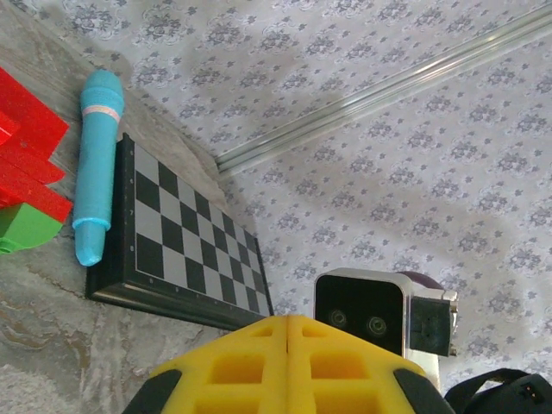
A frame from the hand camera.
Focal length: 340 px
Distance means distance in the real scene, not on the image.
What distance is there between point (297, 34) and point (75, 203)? About 403 mm
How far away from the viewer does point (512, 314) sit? About 523 mm
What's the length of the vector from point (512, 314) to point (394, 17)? About 509 mm
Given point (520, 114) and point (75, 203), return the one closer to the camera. Point (75, 203)
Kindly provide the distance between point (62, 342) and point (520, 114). About 764 mm
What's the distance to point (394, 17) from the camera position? About 547 mm
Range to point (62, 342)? About 263 mm
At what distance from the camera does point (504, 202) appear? About 576 mm
